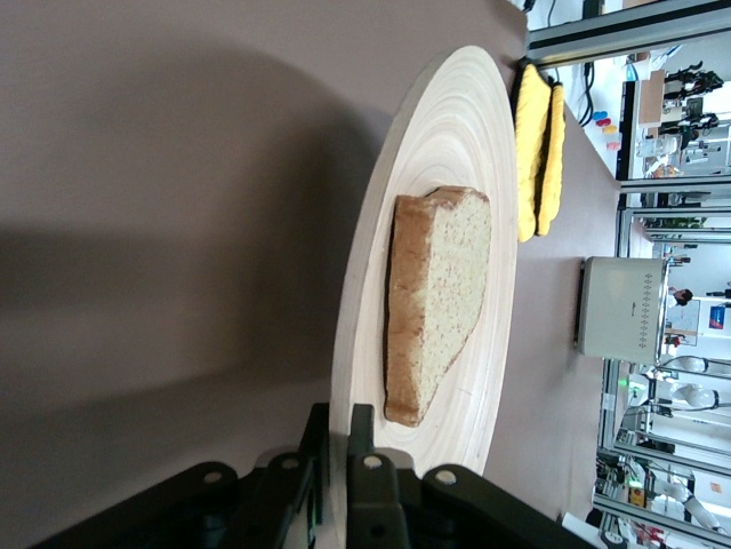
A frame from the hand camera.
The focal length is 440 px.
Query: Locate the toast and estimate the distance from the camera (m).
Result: (440, 287), 0.214 metres
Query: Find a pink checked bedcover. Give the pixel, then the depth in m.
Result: This image doesn't seem to have a pink checked bedcover in it.
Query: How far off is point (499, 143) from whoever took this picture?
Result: 0.295 metres
